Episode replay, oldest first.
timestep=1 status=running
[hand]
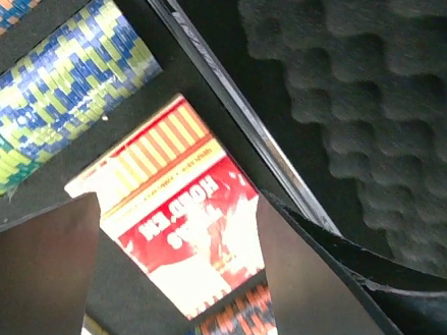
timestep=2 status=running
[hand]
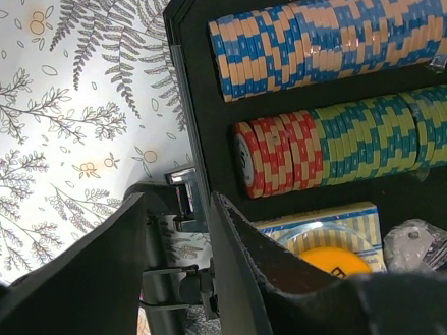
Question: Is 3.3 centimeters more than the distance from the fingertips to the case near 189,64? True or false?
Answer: false

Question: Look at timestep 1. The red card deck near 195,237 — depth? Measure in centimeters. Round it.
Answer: about 19 centimeters

